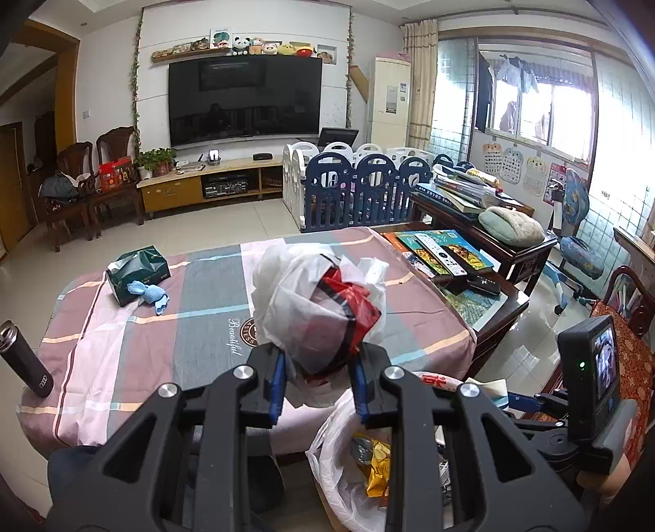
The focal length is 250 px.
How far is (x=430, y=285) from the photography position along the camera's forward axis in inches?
21.40

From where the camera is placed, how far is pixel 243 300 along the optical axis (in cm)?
51.0

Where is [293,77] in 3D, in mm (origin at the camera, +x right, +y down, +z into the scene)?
(-251, -2014, 2178)

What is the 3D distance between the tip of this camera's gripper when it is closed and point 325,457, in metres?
0.234

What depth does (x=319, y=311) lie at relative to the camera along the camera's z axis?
9.0 cm

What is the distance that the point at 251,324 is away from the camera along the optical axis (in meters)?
0.455

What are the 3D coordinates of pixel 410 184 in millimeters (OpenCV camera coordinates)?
(776, -647, 1911)

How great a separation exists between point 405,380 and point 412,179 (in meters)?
2.098

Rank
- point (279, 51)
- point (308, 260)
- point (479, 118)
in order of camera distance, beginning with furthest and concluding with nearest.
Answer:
point (479, 118), point (279, 51), point (308, 260)

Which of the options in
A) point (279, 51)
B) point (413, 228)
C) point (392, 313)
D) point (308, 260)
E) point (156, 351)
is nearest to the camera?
point (308, 260)

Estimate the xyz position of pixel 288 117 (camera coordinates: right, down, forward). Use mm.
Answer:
(-310, -1605, 2440)

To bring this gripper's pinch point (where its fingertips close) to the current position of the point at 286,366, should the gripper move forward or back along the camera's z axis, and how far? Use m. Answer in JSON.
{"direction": "back", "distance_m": 0.035}

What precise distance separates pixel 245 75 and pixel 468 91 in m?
2.430

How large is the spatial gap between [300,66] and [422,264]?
266.9 centimetres

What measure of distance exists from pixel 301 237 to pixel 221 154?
7.221ft

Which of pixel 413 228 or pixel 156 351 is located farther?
pixel 413 228

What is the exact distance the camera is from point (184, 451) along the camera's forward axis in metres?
0.051

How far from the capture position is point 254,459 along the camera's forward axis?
299 mm

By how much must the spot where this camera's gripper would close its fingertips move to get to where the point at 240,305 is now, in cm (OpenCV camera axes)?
(-15.6, 5.3, 36.6)

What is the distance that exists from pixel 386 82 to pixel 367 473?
10.119ft

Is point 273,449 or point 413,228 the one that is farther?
point 413,228

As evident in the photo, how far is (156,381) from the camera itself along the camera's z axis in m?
0.318

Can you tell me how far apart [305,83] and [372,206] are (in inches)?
65.91

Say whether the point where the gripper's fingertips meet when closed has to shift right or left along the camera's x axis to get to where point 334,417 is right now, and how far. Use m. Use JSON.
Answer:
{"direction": "right", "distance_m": 0.024}

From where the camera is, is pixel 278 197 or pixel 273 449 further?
pixel 278 197

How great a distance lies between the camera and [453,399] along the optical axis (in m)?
0.064

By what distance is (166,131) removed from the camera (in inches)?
80.11
